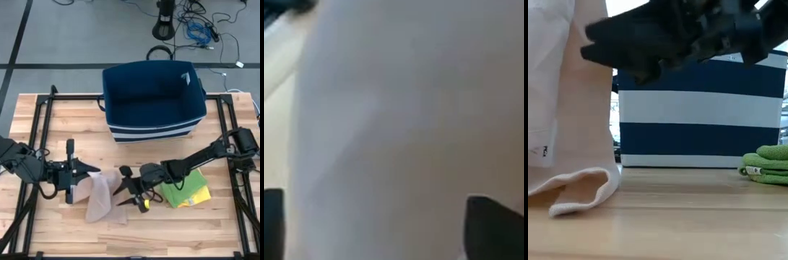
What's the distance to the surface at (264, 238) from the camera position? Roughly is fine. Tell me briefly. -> The camera sees the surface at (264, 238) at a depth of 0.08 m.
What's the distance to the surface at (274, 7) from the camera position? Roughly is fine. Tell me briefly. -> The camera sees the surface at (274, 7) at a depth of 0.45 m.
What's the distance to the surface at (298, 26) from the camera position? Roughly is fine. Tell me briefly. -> The camera sees the surface at (298, 26) at a depth of 0.42 m.
